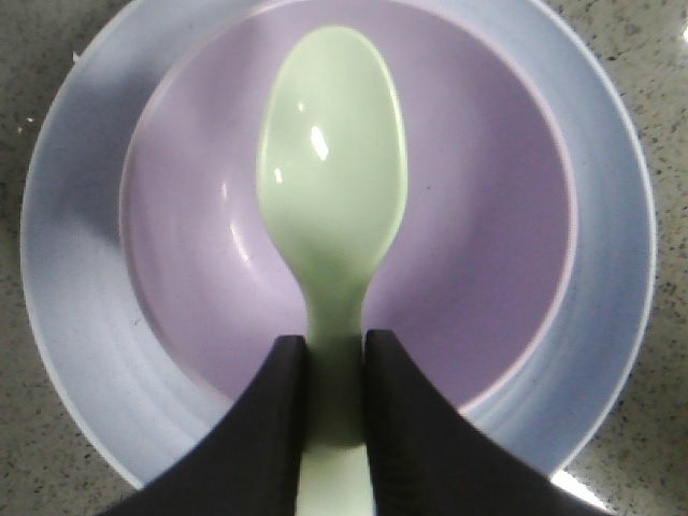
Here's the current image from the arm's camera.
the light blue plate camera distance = 193 millimetres
